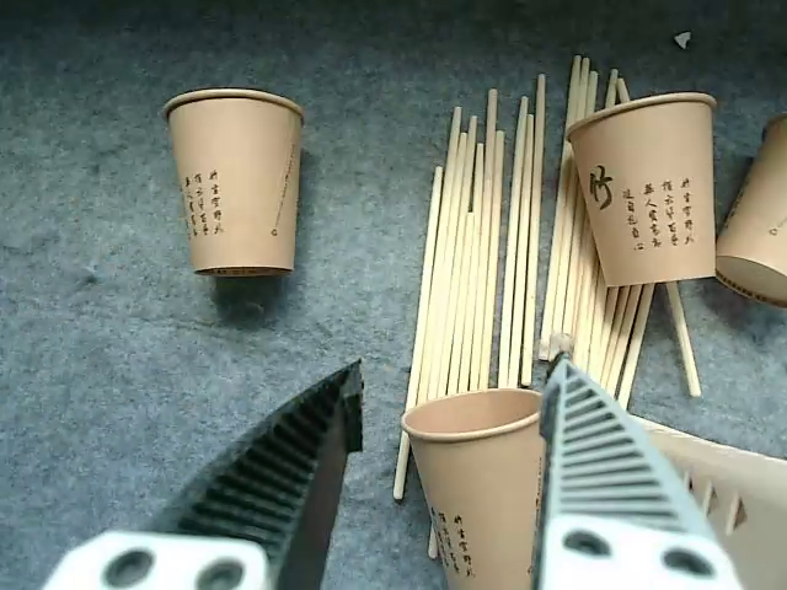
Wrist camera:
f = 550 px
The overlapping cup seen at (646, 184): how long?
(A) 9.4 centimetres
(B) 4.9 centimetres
(A)
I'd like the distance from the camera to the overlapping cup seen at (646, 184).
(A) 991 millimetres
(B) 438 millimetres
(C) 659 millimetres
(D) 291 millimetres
(D)
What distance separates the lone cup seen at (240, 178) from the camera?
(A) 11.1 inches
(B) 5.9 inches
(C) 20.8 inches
(A)
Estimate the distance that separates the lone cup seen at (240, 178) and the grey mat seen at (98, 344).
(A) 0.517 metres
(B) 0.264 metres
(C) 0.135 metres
(C)
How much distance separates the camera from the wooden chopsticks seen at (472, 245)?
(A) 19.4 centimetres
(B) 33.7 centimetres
(B)
